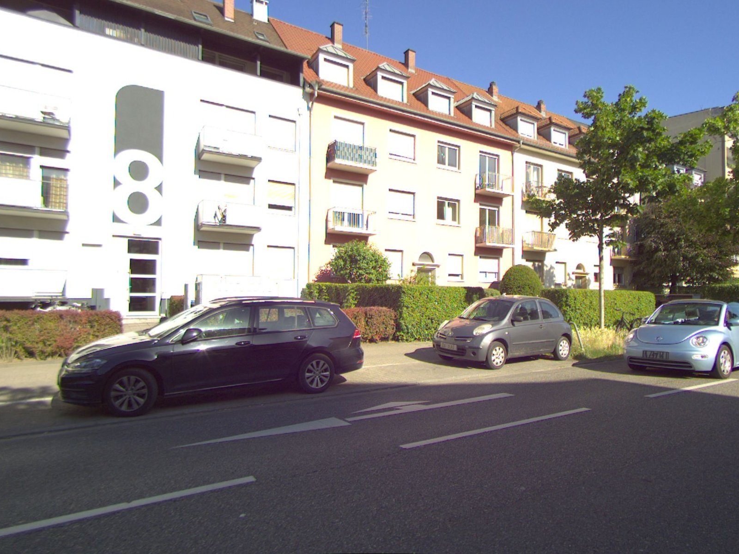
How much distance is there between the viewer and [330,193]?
70.9 ft

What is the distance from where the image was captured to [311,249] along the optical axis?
2087 centimetres

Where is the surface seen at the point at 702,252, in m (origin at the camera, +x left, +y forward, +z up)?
(-21.82, 29.45, 1.55)

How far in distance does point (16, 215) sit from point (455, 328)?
14.9 metres

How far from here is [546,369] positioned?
31.2 feet

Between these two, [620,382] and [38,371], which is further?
[38,371]

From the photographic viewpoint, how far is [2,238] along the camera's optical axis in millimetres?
15242

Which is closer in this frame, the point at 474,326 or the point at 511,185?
the point at 474,326

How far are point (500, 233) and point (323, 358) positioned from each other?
2088 centimetres

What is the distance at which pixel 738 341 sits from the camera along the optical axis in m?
8.88

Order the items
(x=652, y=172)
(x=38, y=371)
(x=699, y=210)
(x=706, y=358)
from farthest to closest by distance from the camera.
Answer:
(x=699, y=210), (x=652, y=172), (x=38, y=371), (x=706, y=358)

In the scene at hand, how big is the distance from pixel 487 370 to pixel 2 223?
16056mm

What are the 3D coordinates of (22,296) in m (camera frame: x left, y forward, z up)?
(11.07, 14.68, -0.60)

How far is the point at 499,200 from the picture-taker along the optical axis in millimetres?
27268

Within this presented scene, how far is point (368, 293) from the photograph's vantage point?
15643mm

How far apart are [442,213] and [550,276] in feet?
30.6

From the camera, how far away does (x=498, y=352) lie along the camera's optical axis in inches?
382

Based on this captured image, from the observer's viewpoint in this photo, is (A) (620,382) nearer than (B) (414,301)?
Yes

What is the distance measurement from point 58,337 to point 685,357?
12550 millimetres

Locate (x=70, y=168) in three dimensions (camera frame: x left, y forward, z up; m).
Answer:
(10.52, 16.20, 3.66)

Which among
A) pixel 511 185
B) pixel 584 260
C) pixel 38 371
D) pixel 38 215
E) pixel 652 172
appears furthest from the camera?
pixel 584 260

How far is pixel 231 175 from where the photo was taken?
1918cm

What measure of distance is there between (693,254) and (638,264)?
11.0 ft
